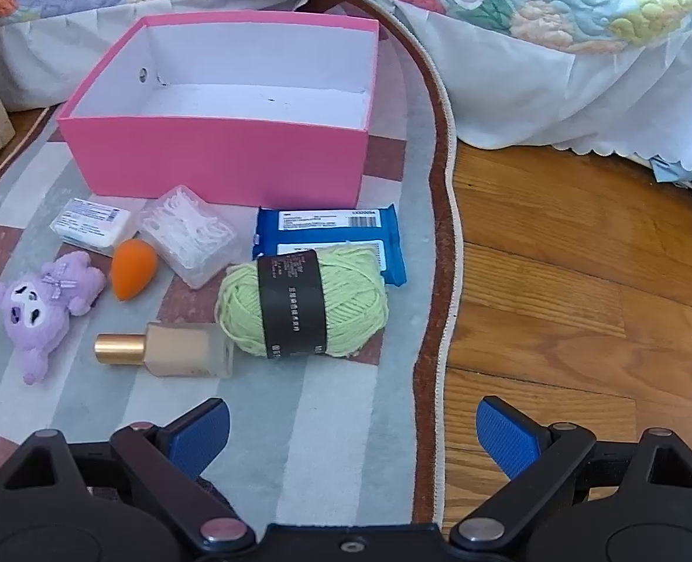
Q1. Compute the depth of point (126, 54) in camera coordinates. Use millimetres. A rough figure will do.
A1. Approx. 403 mm

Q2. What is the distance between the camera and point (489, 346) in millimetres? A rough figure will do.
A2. Approx. 366 mm

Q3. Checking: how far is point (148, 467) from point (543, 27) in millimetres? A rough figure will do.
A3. Approx. 463 mm

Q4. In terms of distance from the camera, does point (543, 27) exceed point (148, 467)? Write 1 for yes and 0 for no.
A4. 1

